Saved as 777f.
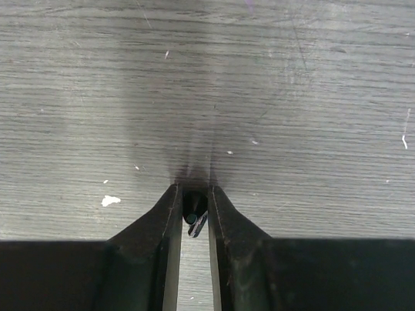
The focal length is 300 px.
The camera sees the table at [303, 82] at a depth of 12 cm.
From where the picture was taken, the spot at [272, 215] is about 16 cm away.
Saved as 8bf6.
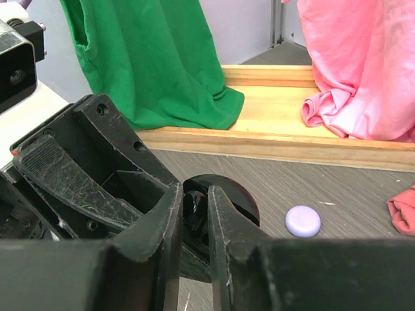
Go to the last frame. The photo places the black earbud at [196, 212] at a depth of 16 cm.
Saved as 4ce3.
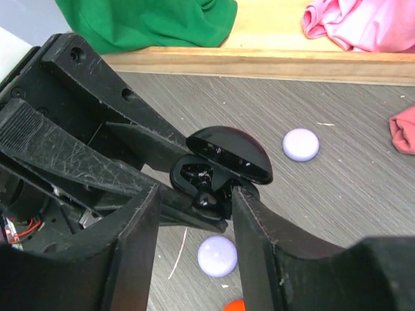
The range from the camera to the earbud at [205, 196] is 15 cm.
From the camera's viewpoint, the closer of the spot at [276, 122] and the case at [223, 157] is the case at [223, 157].
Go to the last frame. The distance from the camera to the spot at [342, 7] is 51 cm.
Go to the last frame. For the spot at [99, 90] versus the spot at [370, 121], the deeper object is the spot at [370, 121].
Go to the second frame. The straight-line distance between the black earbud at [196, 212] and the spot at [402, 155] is 44 cm.
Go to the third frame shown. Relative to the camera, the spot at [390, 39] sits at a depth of 42 cm.
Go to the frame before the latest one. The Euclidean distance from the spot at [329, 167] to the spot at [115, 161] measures 42 cm.
